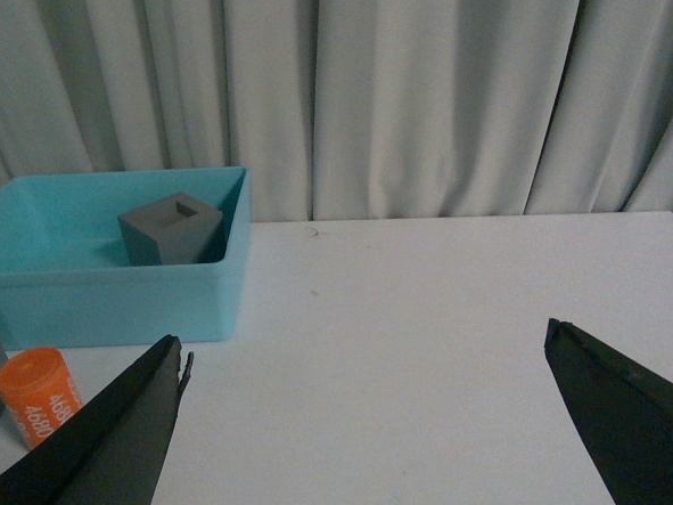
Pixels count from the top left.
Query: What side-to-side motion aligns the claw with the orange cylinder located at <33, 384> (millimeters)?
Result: Best guess: 209 millimeters to the left.
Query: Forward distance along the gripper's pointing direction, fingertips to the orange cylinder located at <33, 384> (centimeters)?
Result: The orange cylinder located at <33, 384> is 15.3 centimeters ahead.
